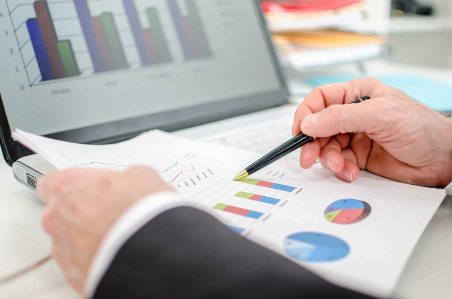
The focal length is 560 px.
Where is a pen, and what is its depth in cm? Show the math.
Pixel: (283, 150)
Edge pixels: (235, 180), (369, 97)
Size in pixels = √((369 − 235)² + (180 − 97)²) = 158 px
Physical size ≈ 12.5 cm
Distance from the camera = focal length × physical size ÷ size in pixels = 560 × 12.5 ÷ 158 = 44.3 cm
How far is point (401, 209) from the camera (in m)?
0.388
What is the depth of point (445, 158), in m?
0.452
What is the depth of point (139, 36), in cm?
57.9
